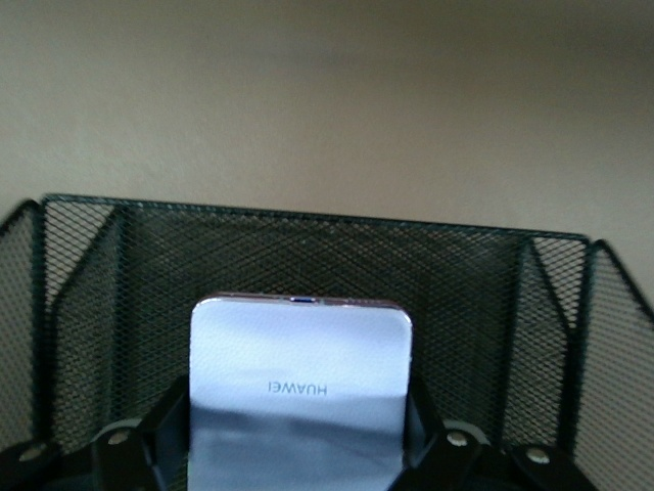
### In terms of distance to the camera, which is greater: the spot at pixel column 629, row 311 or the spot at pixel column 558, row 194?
The spot at pixel column 558, row 194

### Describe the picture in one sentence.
A pale Huawei phone, seen upside down between black gripper parts, is in front of a dark mesh organizer against a plain beige background.

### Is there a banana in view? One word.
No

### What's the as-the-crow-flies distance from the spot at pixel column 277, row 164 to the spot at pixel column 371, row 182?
57 millimetres

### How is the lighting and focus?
Dim and slightly blurry

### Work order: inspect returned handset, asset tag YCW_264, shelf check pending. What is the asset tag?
YCW_264

